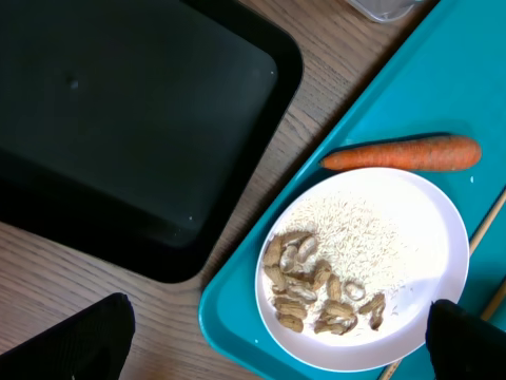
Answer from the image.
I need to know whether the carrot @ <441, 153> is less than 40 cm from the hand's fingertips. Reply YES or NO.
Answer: YES
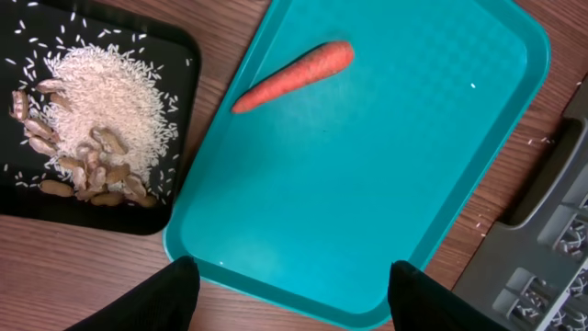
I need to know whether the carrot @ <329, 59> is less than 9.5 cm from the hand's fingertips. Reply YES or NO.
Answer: NO
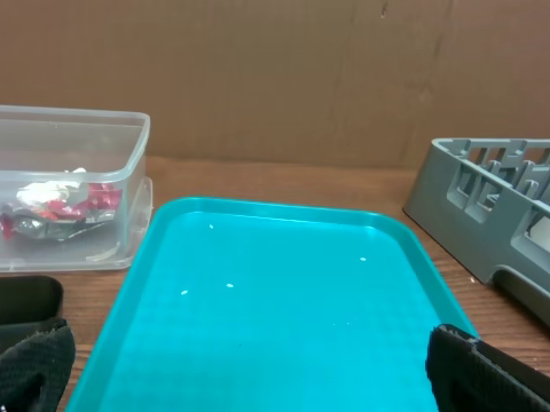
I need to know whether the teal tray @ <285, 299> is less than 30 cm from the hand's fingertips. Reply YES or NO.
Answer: YES
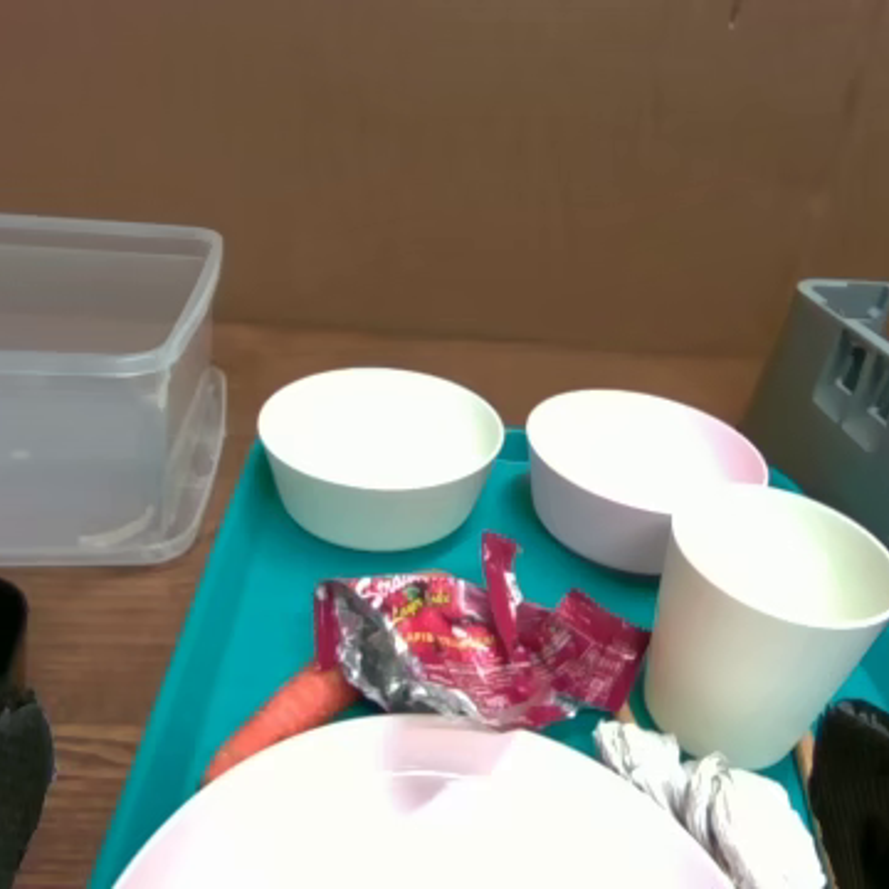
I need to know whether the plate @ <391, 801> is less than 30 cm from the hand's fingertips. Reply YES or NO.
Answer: YES
